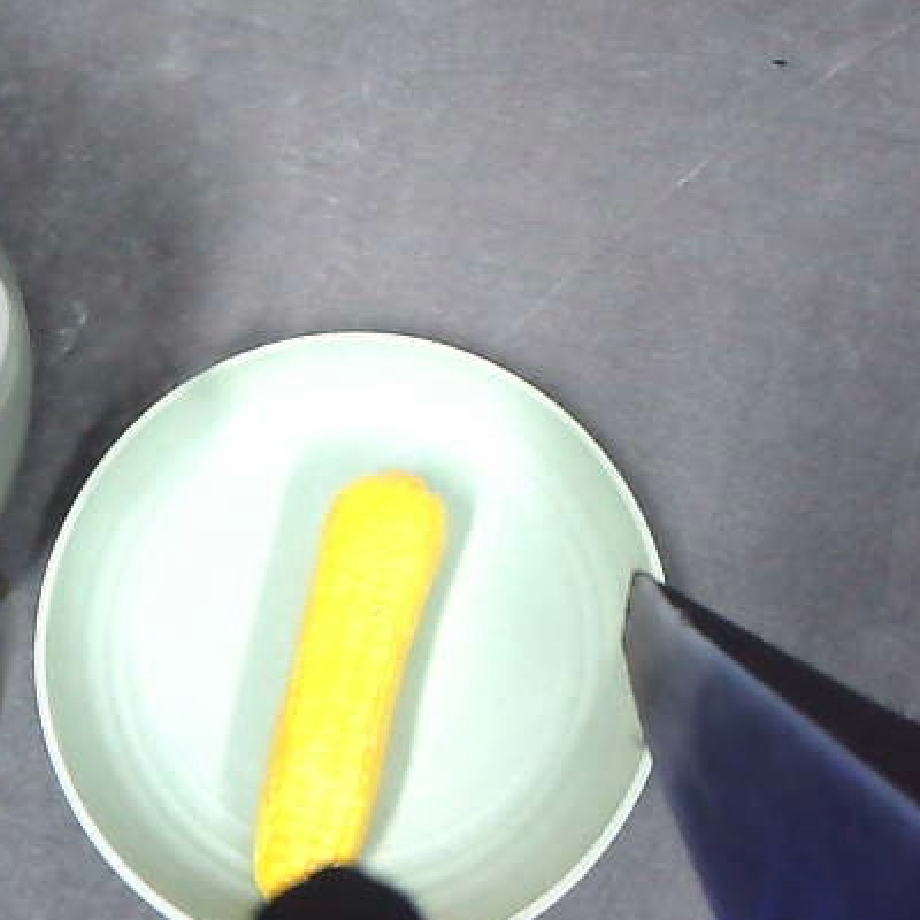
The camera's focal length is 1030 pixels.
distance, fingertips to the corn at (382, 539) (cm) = 19.0
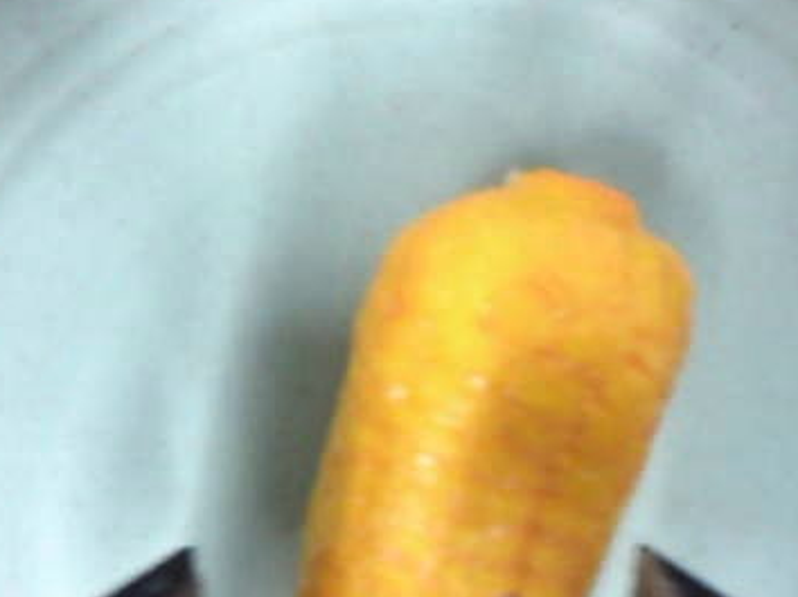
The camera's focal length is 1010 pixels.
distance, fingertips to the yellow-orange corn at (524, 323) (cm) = 4.1
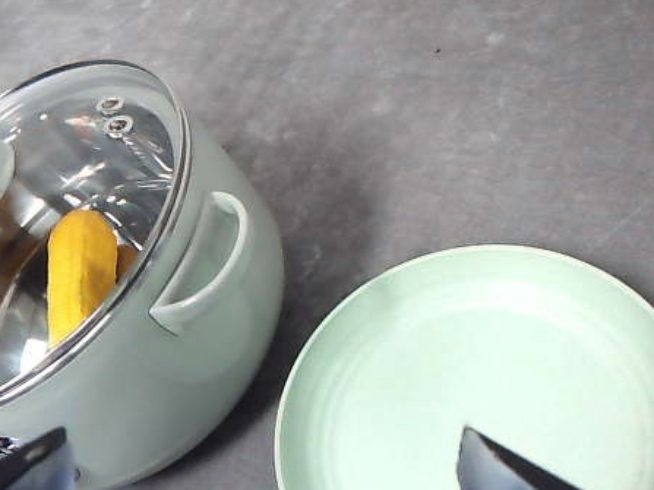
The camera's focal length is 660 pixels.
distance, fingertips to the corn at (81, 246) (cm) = 32.1
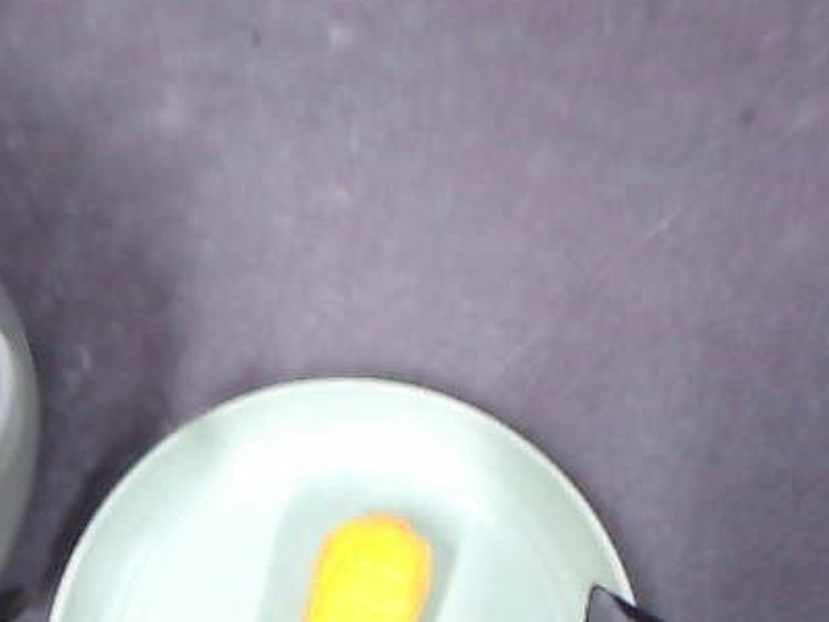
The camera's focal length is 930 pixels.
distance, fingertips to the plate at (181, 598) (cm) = 22.0
